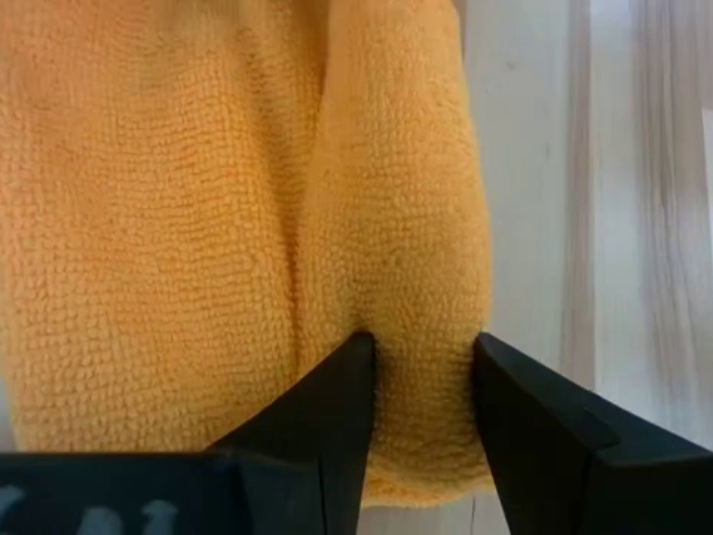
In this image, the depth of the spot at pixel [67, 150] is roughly 4 inches.
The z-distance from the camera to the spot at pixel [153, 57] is 5 inches.
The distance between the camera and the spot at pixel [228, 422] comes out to 4 inches.
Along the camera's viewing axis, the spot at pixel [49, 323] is 4 inches out.
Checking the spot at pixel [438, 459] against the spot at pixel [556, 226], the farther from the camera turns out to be the spot at pixel [556, 226].
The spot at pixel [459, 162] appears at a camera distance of 4 inches.
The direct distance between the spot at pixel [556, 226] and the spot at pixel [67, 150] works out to 5 inches.
